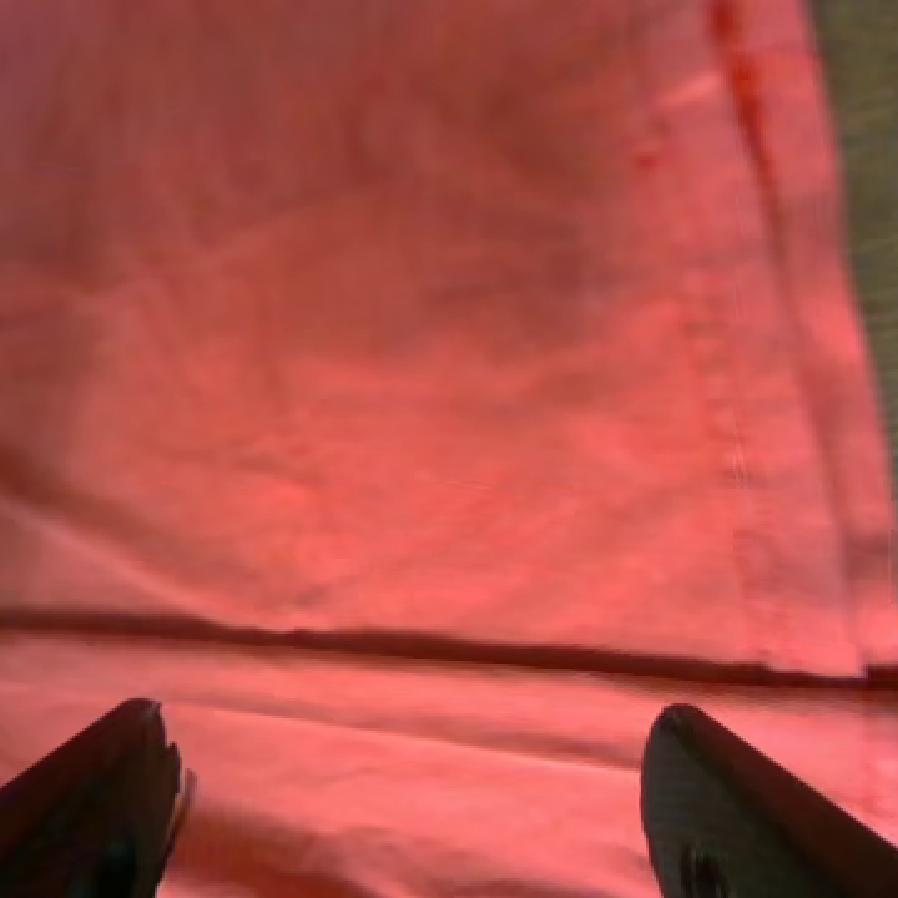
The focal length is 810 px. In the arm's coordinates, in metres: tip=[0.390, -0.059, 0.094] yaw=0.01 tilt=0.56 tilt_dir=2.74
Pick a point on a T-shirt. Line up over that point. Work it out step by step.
T-shirt: pixel (278, 333)
Where the gripper would land: (637, 520)
Gap right in the picture ≈ -0.101 m
Gap up in the picture ≈ 0.037 m
Picture right, in the arm's axes = (cos(yaw), sin(yaw)) = (cos(0.01), sin(0.01)) = (1.000, 0.010)
Picture up, in the arm's axes = (-sin(yaw), cos(yaw)) = (-0.010, 1.000)
Move = gap right × picture right + gap up × picture up = -0.101 × (1.000, 0.010) + 0.037 × (-0.010, 1.000) = (-0.101, 0.036) m
New position = tip + move = (0.390, -0.059) + (-0.101, 0.036) = (0.289, -0.023) m
Length of the move = √((-0.101)² + 0.036²) = 0.107 m
Already lined up (within 0.02 m)? 0.107 ≥ 0.02, so no
